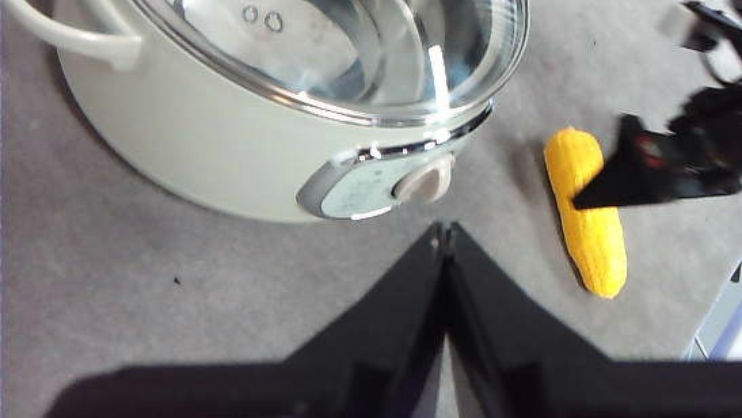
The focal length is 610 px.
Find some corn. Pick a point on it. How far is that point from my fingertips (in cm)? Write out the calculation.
Where the fingertips would meet: at (443, 243), depth ~ 13.3 cm
Corn: at (586, 230), depth ~ 46.4 cm
Ahead = object depth - fingertip depth = 46.4 - 13.3 = 33.1 cm
Right of the fingertips ~ 10.7 cm
Down from the fingertips ~ 5.7 cm
Straight-line distance = sqrt(ahead**2 + right**2 + down**2) = sqrt(33.1**2 + 10.7**2 + 5.7**2) = 35.3 cm
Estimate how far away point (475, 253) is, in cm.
11.1
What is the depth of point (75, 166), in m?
0.335
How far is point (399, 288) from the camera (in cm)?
9.8
